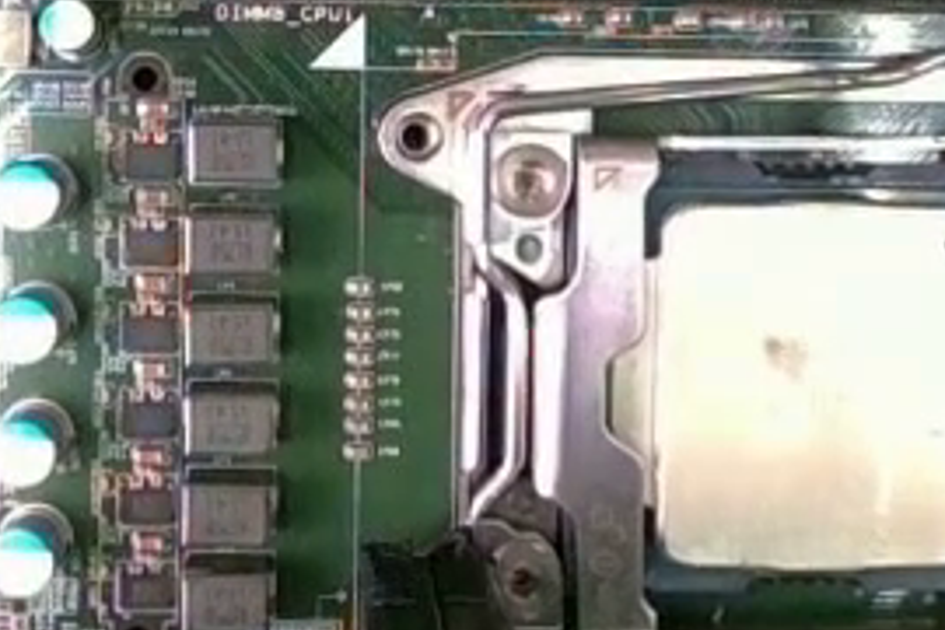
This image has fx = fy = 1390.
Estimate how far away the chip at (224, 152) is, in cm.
16.3
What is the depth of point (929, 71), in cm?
16.4
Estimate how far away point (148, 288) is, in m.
0.16
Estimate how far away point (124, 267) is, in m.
0.16
